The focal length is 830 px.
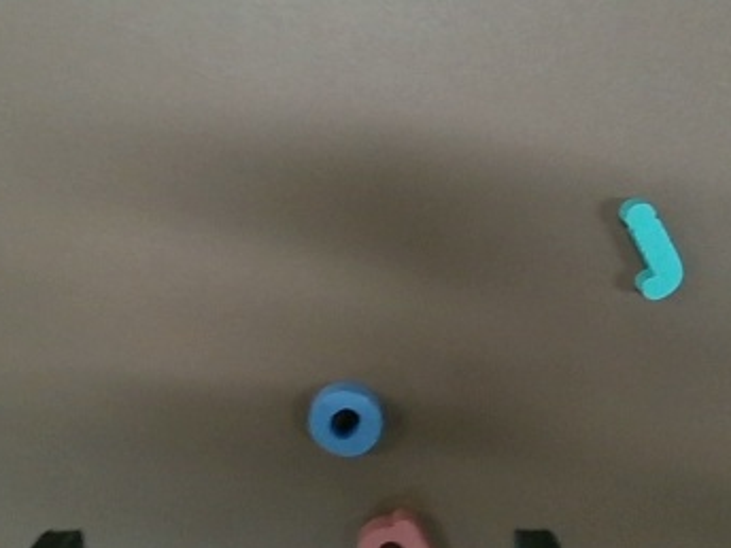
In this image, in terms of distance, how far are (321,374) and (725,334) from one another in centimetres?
13.7

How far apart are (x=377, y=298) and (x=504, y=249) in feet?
0.15

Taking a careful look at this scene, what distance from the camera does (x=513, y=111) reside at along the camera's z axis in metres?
0.26

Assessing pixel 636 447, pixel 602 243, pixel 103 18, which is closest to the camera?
pixel 103 18

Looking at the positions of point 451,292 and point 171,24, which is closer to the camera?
point 171,24

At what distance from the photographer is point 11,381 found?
286 mm

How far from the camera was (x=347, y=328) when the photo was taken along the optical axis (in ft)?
0.92

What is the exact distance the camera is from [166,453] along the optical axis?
0.963ft

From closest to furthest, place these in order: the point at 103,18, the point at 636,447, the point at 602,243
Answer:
the point at 103,18
the point at 602,243
the point at 636,447

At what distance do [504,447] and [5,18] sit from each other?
0.22 m

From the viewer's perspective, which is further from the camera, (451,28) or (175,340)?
(175,340)

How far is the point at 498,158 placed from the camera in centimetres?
26.3

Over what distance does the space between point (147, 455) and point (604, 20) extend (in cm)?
21.2

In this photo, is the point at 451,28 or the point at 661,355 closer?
the point at 451,28

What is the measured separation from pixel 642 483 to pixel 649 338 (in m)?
0.06

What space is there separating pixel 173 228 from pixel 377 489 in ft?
0.39

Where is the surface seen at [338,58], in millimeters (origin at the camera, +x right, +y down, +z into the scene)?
(-8, -67, 255)

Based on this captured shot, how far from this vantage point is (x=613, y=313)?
0.28 metres

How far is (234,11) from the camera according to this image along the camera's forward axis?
251 mm

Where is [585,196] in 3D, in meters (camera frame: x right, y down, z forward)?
(0.071, -0.025, 0.267)

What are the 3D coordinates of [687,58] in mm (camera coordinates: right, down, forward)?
(100, -67, 254)

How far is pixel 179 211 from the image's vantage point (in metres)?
0.27

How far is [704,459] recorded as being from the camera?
293mm
